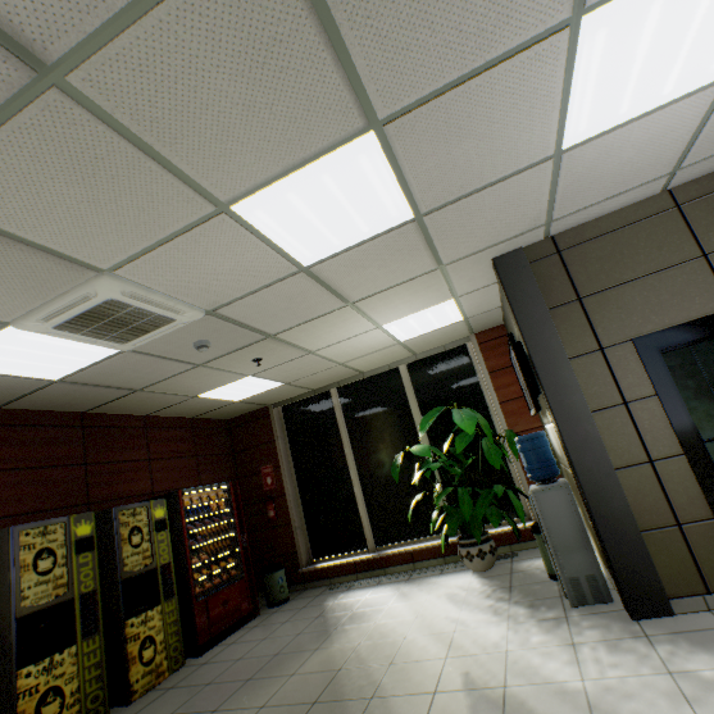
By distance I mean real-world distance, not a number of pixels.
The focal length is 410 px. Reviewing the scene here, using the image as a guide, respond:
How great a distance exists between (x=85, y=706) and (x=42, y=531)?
5.39 feet

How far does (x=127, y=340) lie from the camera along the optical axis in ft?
12.0

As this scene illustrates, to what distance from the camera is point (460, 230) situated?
11.3 feet

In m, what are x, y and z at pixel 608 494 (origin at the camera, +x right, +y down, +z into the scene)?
(2.09, 1.14, 3.43)

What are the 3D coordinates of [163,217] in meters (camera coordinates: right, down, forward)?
(-1.14, -0.82, 2.41)

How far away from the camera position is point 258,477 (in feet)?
25.4

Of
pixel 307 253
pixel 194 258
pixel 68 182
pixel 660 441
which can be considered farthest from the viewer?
pixel 660 441

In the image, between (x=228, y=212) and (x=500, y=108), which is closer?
(x=500, y=108)

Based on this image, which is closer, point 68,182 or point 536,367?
point 68,182

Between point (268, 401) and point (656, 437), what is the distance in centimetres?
591

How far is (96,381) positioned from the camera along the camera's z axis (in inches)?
179

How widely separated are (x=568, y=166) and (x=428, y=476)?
415 cm

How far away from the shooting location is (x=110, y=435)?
5739mm

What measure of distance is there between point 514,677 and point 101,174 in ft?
13.2

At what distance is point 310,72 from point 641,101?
2.09 m

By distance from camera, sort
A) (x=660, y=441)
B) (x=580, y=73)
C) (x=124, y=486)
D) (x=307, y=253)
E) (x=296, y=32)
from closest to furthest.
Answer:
(x=296, y=32), (x=580, y=73), (x=307, y=253), (x=660, y=441), (x=124, y=486)

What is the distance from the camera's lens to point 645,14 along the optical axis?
1964 millimetres

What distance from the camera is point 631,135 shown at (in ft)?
9.23

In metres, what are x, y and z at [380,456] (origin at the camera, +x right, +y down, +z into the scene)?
(0.40, 1.75, 7.15)

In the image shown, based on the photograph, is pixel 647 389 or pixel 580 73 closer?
pixel 580 73

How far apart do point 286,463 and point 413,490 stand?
2414 millimetres

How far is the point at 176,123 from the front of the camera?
187 centimetres

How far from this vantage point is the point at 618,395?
355 centimetres
